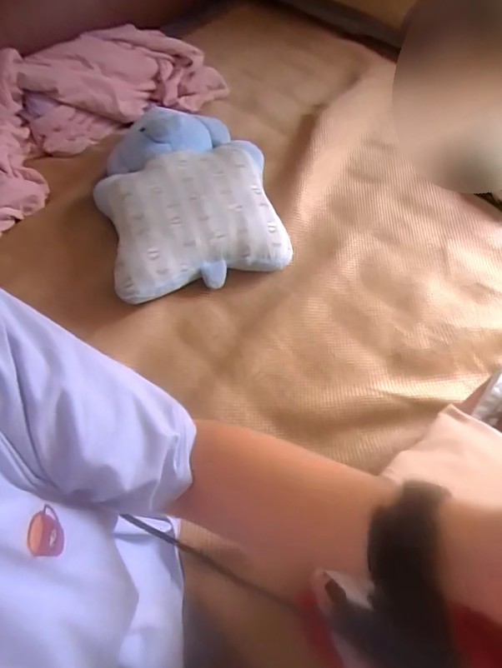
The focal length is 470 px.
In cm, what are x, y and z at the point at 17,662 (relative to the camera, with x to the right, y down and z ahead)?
(-10.9, 15.3, 22.0)

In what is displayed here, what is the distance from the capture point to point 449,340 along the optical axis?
2.940 feet

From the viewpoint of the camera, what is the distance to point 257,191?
3.299 ft

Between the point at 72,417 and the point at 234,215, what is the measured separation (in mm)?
762

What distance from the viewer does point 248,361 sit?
2.913ft

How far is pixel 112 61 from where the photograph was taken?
115.2cm

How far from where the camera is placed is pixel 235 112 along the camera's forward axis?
1.231m

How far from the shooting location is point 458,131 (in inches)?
49.20

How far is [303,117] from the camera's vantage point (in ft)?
4.004

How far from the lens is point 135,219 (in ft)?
3.084

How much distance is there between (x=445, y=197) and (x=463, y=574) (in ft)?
3.351

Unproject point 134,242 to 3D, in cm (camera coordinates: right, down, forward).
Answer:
(-22.8, -17.9, 92.5)

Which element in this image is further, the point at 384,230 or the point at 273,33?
the point at 273,33

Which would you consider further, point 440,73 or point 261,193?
point 440,73

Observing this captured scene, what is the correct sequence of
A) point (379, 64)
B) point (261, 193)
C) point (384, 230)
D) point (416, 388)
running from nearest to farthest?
point (416, 388), point (261, 193), point (384, 230), point (379, 64)

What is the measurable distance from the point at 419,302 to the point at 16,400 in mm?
842

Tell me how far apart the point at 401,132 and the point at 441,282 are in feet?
1.856

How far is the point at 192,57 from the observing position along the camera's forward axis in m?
1.182

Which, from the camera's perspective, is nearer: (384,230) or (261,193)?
(261,193)

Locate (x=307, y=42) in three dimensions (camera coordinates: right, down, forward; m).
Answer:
(0.153, -0.794, 1.284)

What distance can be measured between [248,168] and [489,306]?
0.574m

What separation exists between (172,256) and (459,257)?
60.8cm

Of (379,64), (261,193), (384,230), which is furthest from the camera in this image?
(379,64)
